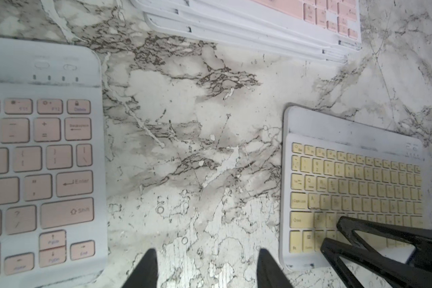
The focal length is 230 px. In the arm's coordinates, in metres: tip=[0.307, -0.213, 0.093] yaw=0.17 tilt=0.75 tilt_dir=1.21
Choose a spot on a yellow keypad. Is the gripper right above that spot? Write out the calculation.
Yellow keypad: pixel (338, 187)
Going straight down, the gripper lands at: (158, 220)
Error right in the picture: about 0.195 m
Error up in the picture: about 0.015 m
Picture right, in the arm's axes = (cos(yaw), sin(yaw)) = (cos(0.17), sin(0.17)) = (0.986, 0.169)
Picture up, in the arm's axes = (-sin(yaw), cos(yaw)) = (-0.169, 0.986)
Move = error right * picture right + error up * picture up = 0.195 * (0.986, 0.169) + 0.015 * (-0.169, 0.986) = (0.190, 0.048) m
New position = tip + move = (0.307, -0.213) + (0.190, 0.048) = (0.497, -0.165) m
Distance to move = sqrt(0.190^2 + 0.048^2) = 0.196 m
Lined up (within 0.02 m)? 0.196 >= 0.02, so no
